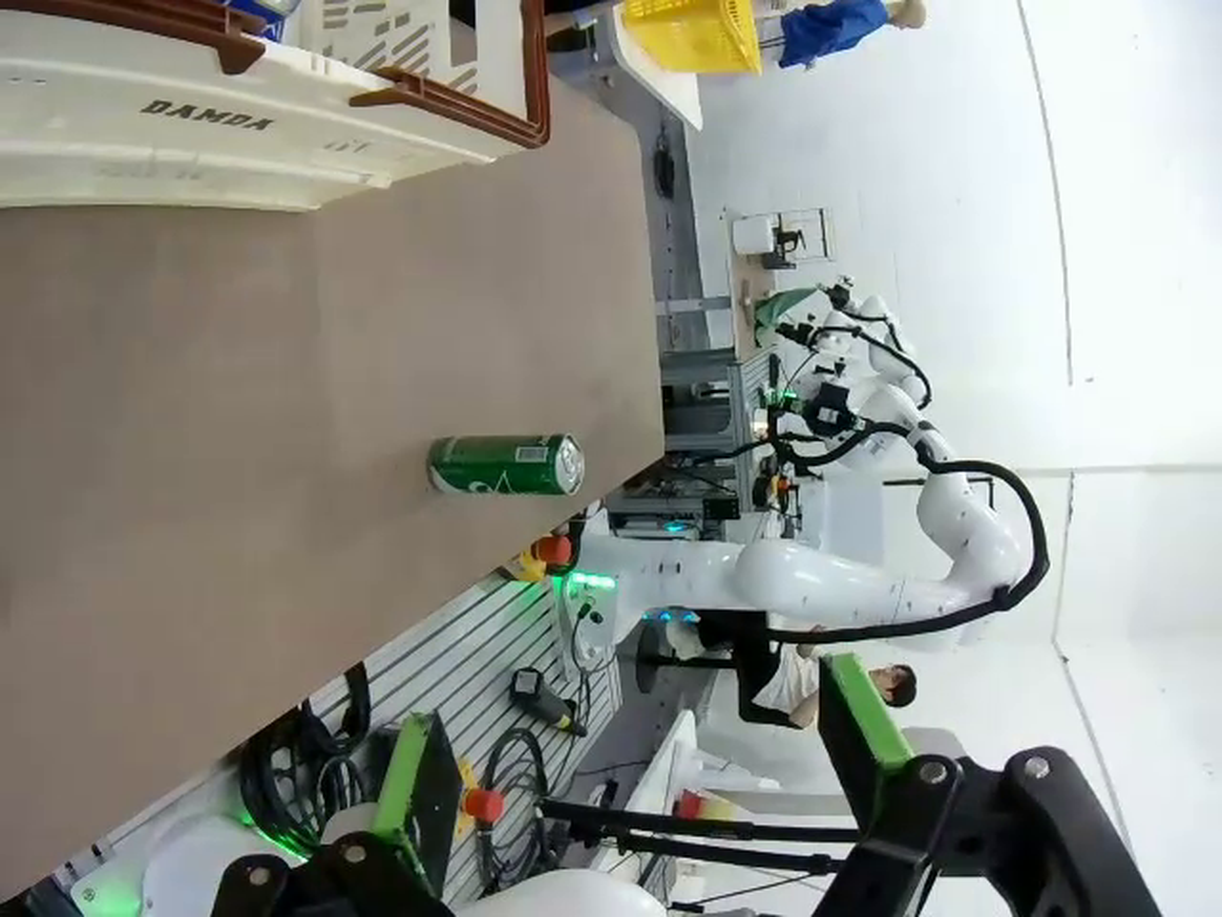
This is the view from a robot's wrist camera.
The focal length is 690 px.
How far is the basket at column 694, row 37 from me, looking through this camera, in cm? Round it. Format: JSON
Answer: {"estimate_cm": 111}
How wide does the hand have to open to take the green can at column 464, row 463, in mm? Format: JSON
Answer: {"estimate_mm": 48}
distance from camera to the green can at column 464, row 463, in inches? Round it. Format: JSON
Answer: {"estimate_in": 23}
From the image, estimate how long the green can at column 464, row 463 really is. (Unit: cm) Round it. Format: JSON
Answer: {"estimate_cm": 14}
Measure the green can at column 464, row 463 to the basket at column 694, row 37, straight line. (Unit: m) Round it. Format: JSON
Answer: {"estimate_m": 1.02}
